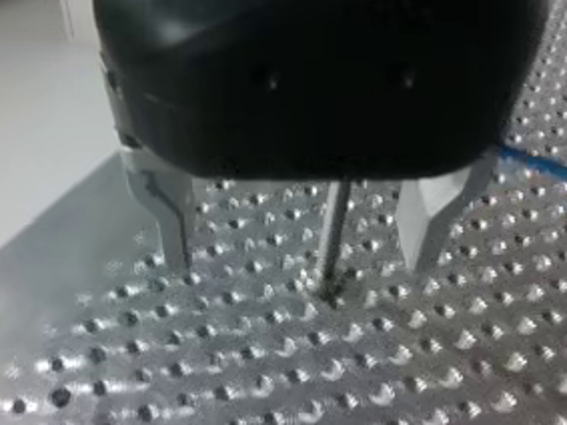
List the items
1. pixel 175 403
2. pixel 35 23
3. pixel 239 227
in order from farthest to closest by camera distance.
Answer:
pixel 35 23 → pixel 239 227 → pixel 175 403

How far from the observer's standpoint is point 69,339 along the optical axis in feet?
0.77

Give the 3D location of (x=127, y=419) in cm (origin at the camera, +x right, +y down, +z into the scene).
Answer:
(-5.6, 7.4, 21.5)

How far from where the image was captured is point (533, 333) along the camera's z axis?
25.8cm

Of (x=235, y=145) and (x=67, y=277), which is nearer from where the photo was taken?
(x=235, y=145)

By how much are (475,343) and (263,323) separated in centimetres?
8.7

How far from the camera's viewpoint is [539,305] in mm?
269

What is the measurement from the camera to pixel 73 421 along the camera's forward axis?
212mm

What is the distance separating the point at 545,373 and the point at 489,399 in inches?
1.10

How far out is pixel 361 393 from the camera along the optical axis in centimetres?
23.1

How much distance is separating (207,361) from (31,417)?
0.216ft

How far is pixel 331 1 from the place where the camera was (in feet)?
0.27

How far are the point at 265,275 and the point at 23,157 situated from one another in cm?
127.0

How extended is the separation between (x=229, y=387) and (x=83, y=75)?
1574 millimetres

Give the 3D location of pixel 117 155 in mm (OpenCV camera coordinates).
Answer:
(-88, -30, 319)

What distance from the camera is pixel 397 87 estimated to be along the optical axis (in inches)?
3.65

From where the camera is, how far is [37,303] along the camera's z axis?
0.25 meters

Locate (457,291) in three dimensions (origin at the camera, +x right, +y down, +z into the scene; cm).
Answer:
(7.6, 3.5, 27.1)

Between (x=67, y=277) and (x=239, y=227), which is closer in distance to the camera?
(x=67, y=277)

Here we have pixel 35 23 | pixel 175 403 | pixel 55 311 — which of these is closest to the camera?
pixel 175 403

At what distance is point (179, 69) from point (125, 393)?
166mm

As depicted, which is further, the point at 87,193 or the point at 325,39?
the point at 87,193

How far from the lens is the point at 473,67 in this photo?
92 mm
